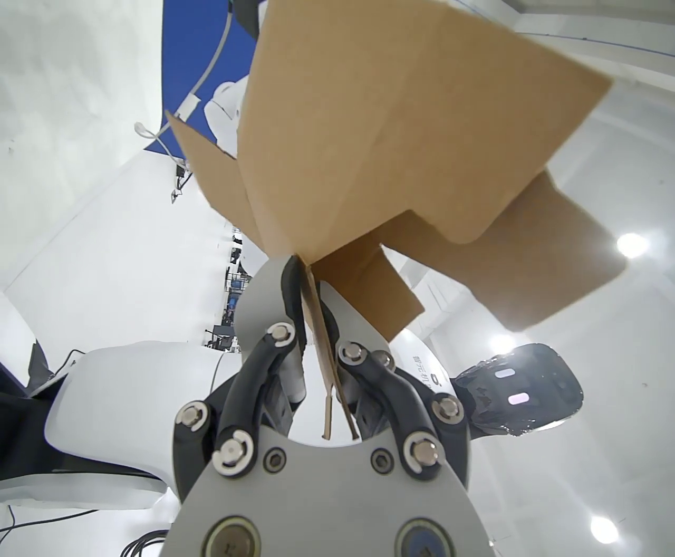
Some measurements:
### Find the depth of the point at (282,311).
9.7 cm

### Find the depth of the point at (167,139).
97.4 cm

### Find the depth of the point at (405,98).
7.5 cm

